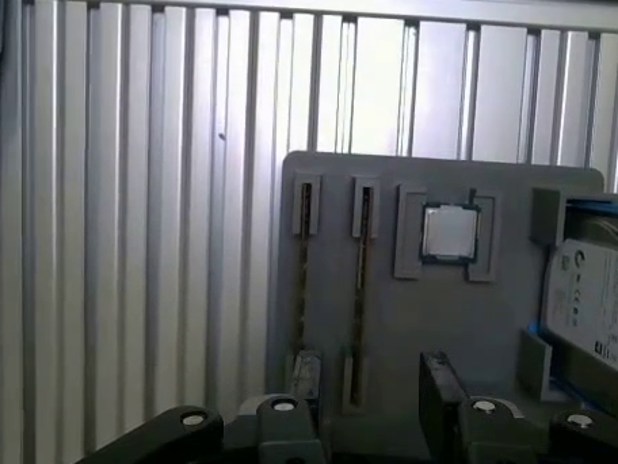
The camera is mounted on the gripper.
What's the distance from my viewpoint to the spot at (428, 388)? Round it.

14 centimeters.

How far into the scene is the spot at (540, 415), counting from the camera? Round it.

35 centimeters.

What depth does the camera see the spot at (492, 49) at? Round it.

33 centimeters.

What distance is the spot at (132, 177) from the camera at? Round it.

34 centimeters.

